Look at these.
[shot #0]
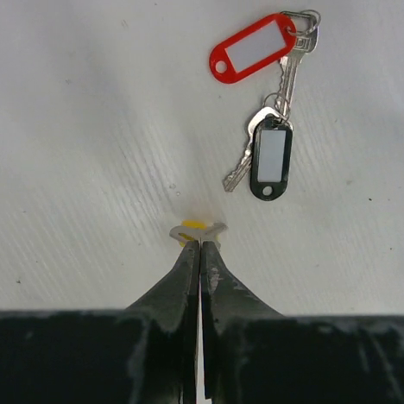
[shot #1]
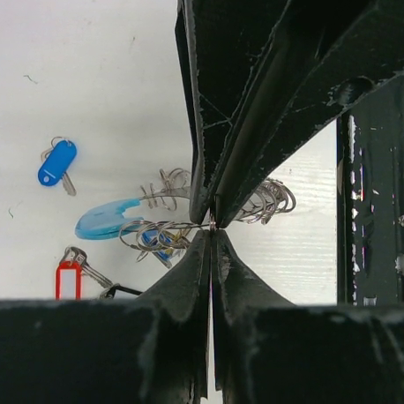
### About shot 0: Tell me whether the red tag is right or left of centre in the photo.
right

